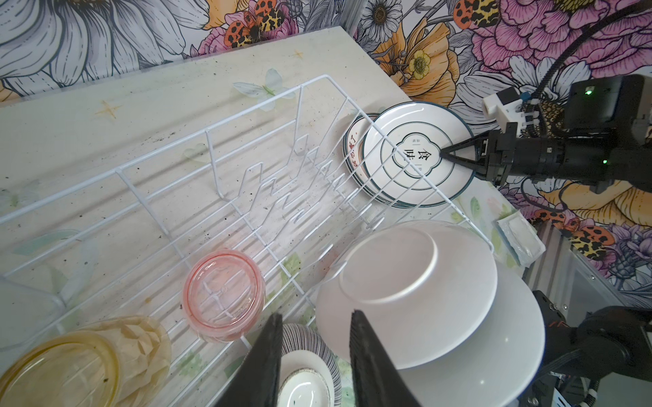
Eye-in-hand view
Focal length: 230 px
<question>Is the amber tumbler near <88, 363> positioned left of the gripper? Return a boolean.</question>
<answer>true</answer>
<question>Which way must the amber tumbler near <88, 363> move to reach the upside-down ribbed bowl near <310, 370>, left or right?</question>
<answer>right</answer>
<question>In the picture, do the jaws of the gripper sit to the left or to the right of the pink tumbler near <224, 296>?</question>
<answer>right</answer>
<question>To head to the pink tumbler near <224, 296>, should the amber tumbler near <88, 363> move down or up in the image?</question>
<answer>up</answer>
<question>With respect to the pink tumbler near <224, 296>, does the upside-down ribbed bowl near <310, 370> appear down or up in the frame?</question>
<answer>down</answer>
